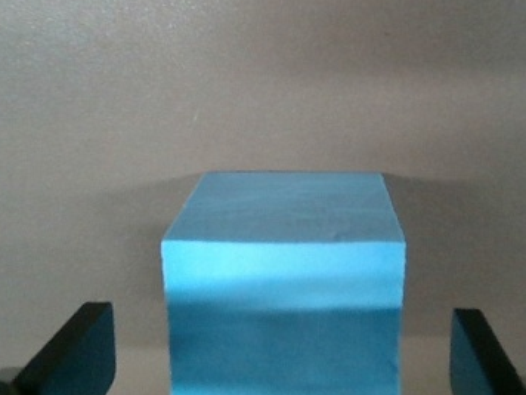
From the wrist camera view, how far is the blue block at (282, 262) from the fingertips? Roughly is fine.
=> Approximately 5 cm.
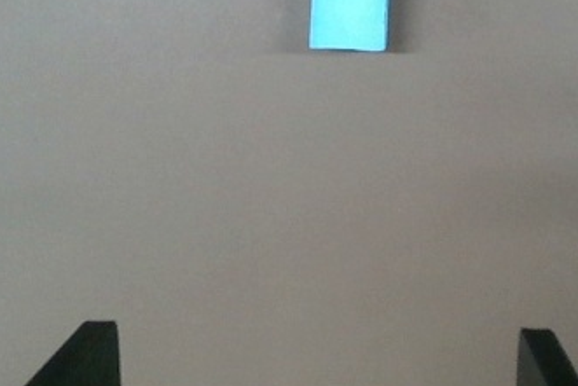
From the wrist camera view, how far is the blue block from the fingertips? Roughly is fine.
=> Approximately 40 cm.
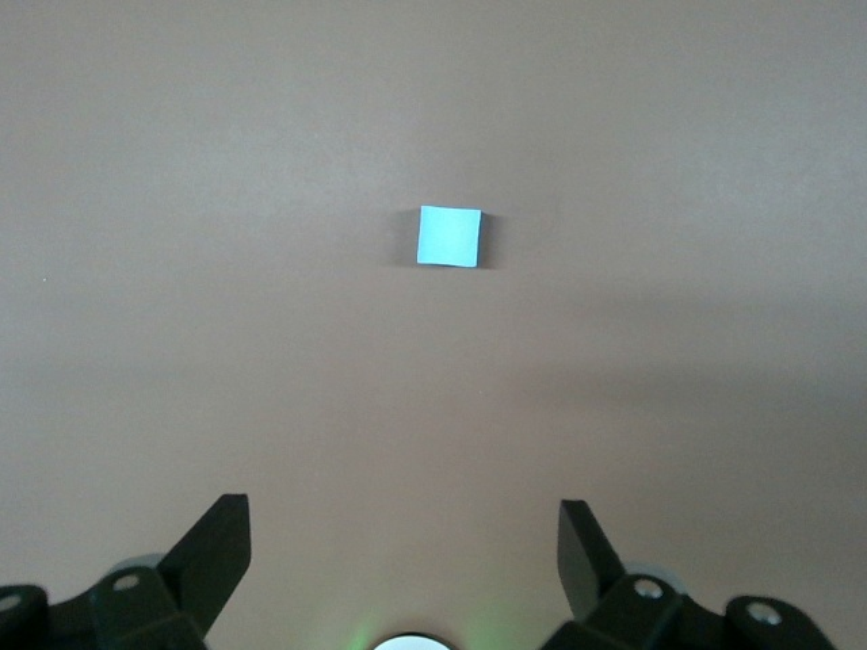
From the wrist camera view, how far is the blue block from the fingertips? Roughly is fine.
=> Approximately 40 cm.
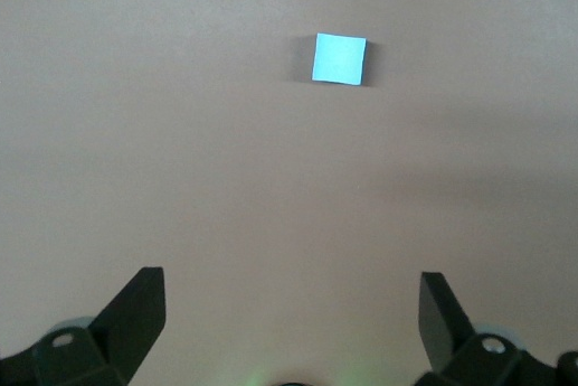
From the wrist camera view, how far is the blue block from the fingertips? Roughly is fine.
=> Approximately 41 cm.
